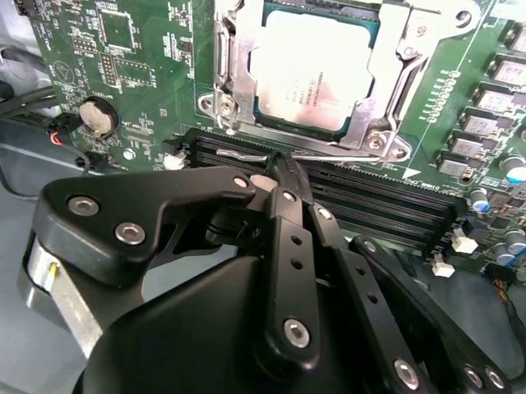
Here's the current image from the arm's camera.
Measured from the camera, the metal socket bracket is 13.0 cm away.
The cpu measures 4.9 cm across.
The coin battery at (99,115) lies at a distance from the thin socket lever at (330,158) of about 12.9 cm.
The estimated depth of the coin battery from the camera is 18.1 cm.
